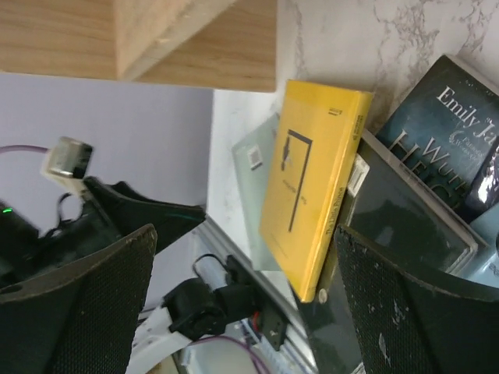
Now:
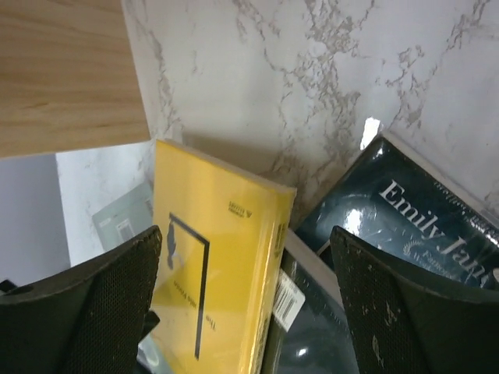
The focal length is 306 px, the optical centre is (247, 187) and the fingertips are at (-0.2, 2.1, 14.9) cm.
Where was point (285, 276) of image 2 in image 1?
[360, 157]
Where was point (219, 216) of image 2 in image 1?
[321, 120]
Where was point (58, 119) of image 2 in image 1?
[224, 68]
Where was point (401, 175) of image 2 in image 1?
[454, 82]
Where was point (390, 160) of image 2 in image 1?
[447, 72]
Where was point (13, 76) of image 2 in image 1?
[208, 39]
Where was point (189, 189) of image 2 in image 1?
[304, 108]
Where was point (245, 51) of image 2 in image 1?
[360, 11]
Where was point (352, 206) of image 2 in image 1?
[416, 110]
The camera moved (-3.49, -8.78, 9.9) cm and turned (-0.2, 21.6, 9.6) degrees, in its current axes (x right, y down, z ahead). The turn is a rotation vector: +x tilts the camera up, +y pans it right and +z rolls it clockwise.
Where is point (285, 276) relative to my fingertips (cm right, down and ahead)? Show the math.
Same point in image 1: (360, 157)
Lens distortion: small
Corrected for the turn = (360, 157) rotated by (0.2, -21.6, -9.6) degrees = (234, 150)
Disparity in y = 150 − 276 = -126 px
Pixels from centre = 150 − 187 = -37 px
Depth = (focal length × move down − pixels from centre × move ahead) / disparity = (306 × (-8.78) − (-37) × 9.9) / (-126) = (-2686.68 − (-366.3)) / (-126) = -2320.38 / (-126) = 18.4 cm
Right of the camera = (x − centre x) × depth / focal length = (285 − 247) × 18.4 / 306 = 2.3 cm
Down from the camera = (y − centre y) × depth / focal length = (276 − 187) × 18.4 / 306 = 5.4 cm
Offset = (right, down, depth) − fingertips = (2.3, 5.4, 18.4) − (-0.2, 2.1, 14.9) = (2.5, 3.3, 3.5) cm
Between the fingers? no
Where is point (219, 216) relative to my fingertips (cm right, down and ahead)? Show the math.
Same point in image 1: (321, 120)
Lens distortion: small
Corrected for the turn = (321, 120) rotated by (0.2, -21.6, -9.6) degrees = (192, 118)
Disparity in y = 118 − 216 = -98 px
Pixels from centre = 118 − 187 = -69 px
Depth = (focal length × move down − pixels from centre × move ahead) / disparity = (306 × (-8.78) − (-69) × 9.9) / (-98) = (-2686.68 − (-683.1)) / (-98) = -2003.58 / (-98) = 20.4 cm
Right of the camera = (x − centre x) × depth / focal length = (219 − 247) × 20.4 / 306 = -1.9 cm
Down from the camera = (y − centre y) × depth / focal length = (216 − 187) × 20.4 / 306 = 1.9 cm
Offset = (right, down, depth) − fingertips = (-1.9, 1.9, 20.4) − (-0.2, 2.1, 14.9) = (-1.7, -0.2, 5.5) cm
Between the fingers? no
